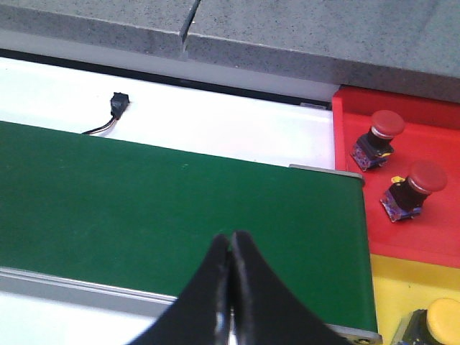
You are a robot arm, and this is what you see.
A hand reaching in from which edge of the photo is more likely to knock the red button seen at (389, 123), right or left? right
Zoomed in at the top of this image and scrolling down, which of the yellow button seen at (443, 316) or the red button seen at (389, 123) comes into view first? the red button
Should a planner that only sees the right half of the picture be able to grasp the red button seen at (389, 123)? yes
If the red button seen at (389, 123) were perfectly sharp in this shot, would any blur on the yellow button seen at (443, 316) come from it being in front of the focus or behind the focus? in front of the focus
